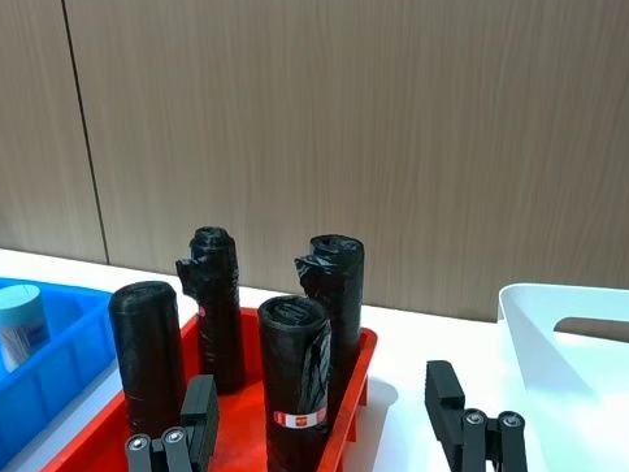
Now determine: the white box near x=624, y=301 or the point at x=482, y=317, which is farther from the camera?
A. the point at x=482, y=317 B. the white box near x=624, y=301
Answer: A.
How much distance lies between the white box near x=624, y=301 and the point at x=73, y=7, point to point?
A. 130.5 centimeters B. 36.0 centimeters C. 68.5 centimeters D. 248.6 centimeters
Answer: C.
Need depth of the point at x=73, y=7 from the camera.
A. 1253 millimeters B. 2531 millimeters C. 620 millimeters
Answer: C.
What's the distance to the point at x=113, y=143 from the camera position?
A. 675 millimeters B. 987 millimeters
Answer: A.
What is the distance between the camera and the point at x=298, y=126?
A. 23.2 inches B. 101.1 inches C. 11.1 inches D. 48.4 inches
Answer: A.
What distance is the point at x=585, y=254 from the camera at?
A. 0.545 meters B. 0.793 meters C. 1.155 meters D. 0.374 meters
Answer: A.
